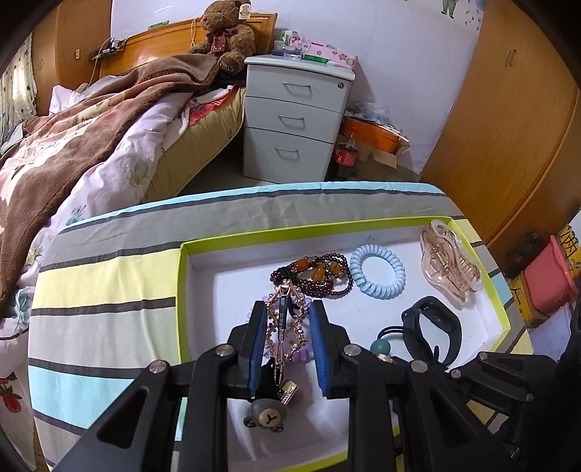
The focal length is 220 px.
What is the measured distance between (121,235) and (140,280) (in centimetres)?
6.1

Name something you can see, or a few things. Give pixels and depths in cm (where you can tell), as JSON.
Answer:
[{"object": "teal bead", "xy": [380, 346], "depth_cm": 12.6}, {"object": "brown blanket", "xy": [90, 134]}, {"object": "rose-gold hair clip", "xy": [284, 323], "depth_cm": 13.1}, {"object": "dark bead bracelet", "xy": [316, 274]}, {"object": "grey nightstand", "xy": [293, 120], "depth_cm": 76.7}, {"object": "wooden wardrobe", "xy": [508, 120]}]

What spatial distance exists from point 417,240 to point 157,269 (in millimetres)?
258

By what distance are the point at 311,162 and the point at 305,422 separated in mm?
940

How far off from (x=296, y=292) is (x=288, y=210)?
0.330 feet

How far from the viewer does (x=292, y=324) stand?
0.135 m

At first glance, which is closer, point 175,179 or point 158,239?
point 158,239

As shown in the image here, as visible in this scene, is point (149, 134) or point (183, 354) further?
point (149, 134)

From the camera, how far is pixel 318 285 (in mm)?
164

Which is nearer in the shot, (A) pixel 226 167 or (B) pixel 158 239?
(B) pixel 158 239

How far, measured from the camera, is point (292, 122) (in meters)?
0.775

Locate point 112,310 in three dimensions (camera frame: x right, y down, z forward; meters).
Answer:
(-0.136, 0.047, 0.131)

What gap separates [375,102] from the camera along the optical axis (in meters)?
0.973

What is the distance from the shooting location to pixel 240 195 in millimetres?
219

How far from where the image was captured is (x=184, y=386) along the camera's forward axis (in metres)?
0.064

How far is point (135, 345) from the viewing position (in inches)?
4.75

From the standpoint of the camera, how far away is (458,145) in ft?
2.535

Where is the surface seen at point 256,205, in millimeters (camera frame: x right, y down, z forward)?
(-30, -43, 213)
